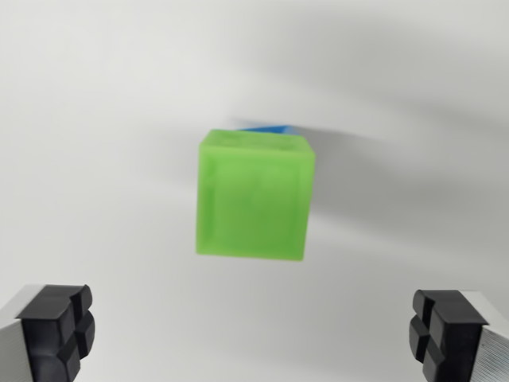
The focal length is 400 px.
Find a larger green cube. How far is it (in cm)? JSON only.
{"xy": [255, 175], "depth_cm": 18.8}
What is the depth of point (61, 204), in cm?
30.4
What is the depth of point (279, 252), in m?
0.198
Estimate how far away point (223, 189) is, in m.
0.190
